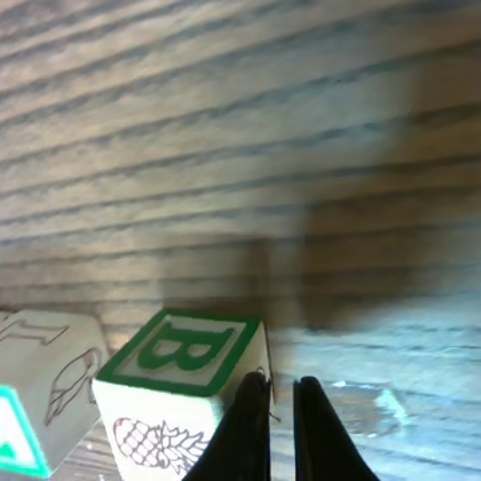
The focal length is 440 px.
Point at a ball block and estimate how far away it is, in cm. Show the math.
Location: (167, 382)
Endpoints: (115, 454), (234, 317)
Size in pixels = √((234 - 115)² + (454 - 317)²) = 181 px
True size ≈ 4.1 cm
Depth = focal length · true size / size in pixels = 440 · 4.1 / 181 = 10.0 cm
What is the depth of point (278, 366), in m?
0.116
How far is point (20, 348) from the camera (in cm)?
11.4
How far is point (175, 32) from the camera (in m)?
0.088
